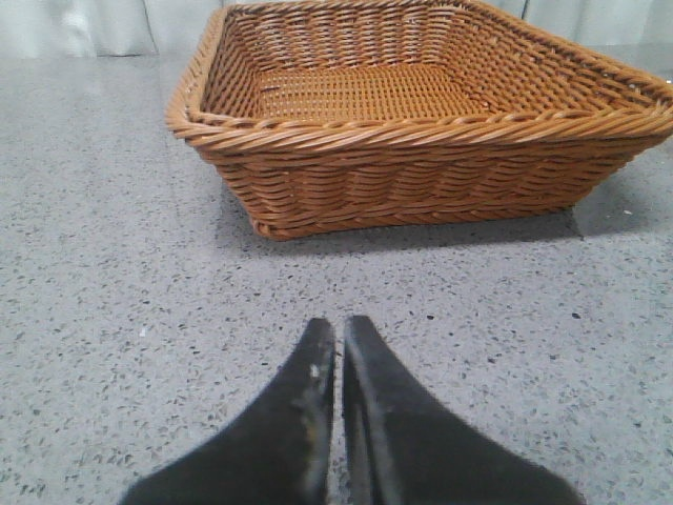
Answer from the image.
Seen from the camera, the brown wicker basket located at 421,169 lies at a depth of 22.6 centimetres.
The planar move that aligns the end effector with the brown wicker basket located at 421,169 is 3.9 centimetres to the right and 1.8 centimetres up.
